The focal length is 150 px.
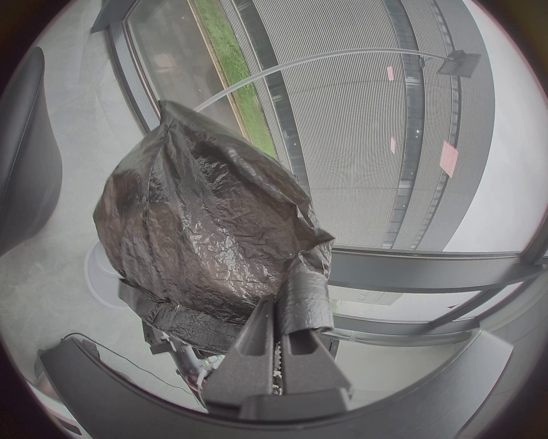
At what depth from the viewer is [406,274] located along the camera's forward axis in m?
0.450

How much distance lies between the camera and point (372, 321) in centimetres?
140.5

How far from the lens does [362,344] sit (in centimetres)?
148.0
